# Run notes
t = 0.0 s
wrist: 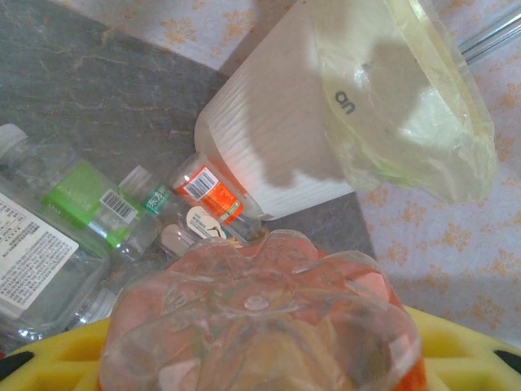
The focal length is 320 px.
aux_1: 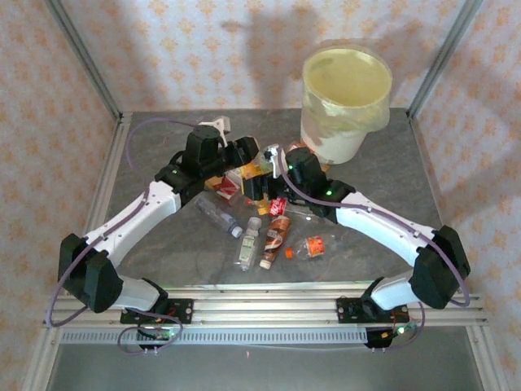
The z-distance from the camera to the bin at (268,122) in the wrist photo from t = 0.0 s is 36.3 cm.
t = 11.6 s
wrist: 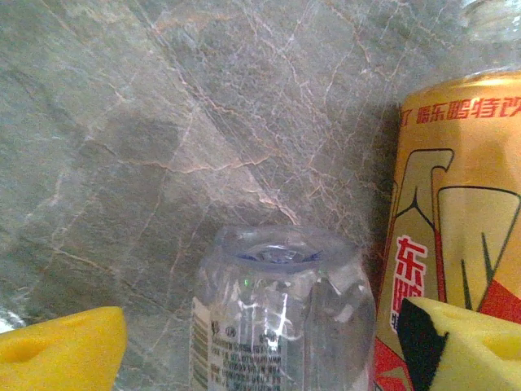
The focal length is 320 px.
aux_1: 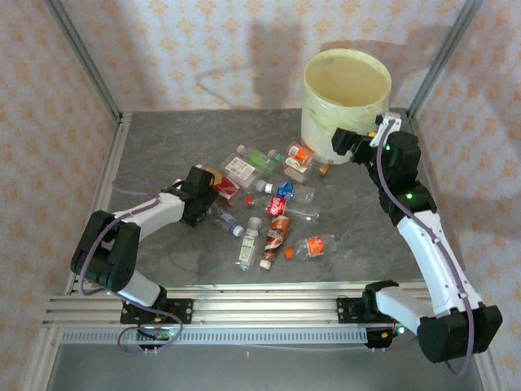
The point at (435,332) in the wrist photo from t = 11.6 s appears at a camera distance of 7.2 cm.
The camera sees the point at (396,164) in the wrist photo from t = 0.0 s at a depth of 31.2 cm.
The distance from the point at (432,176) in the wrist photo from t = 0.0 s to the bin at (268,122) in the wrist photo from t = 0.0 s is 17.8 cm.
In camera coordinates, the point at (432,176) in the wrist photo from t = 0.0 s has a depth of 31.2 cm.
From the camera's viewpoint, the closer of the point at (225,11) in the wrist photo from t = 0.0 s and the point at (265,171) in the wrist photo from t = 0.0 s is the point at (265,171) in the wrist photo from t = 0.0 s.
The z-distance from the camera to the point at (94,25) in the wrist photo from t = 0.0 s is 42.5 cm.
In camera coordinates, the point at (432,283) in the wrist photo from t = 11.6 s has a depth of 10.3 cm.
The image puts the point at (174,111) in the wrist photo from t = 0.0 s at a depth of 46.4 cm.
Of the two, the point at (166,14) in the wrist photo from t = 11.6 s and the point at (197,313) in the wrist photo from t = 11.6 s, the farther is the point at (166,14) in the wrist photo from t = 11.6 s.
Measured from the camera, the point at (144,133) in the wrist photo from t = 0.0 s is 41.6 cm away.
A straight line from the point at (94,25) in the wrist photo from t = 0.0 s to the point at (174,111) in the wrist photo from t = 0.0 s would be 15.0 cm long.
